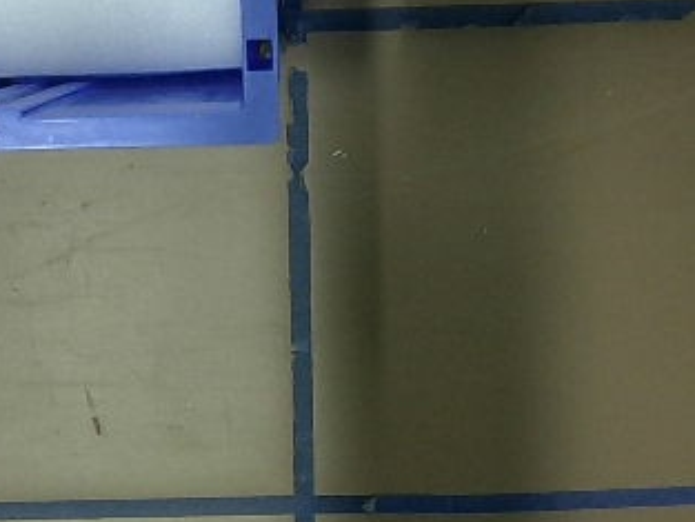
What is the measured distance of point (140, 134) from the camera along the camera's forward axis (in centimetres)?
32.7

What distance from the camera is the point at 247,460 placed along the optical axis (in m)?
0.513

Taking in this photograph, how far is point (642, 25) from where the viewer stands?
1.546ft

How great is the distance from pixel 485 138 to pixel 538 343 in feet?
0.338

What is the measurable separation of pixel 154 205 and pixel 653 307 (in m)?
0.242

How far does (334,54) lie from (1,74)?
0.148m

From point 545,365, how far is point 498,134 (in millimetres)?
115

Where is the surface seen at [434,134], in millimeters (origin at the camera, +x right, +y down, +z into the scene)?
(40, -59, 479)

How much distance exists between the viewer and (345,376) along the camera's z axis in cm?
50.5

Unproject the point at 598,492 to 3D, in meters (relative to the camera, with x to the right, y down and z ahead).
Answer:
(0.123, 0.114, 0.525)

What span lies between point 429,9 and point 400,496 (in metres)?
0.238

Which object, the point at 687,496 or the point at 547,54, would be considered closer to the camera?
the point at 547,54

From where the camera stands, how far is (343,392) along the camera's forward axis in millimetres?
507

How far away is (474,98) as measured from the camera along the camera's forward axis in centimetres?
47.6

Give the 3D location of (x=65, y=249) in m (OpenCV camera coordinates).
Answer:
(-0.135, -0.005, 0.484)

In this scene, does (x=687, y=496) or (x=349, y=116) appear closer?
(x=349, y=116)

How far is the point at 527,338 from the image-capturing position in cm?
50.4

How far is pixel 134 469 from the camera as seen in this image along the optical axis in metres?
0.512

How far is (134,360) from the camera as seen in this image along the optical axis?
19.63 inches

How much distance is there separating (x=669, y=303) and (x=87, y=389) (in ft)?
0.931
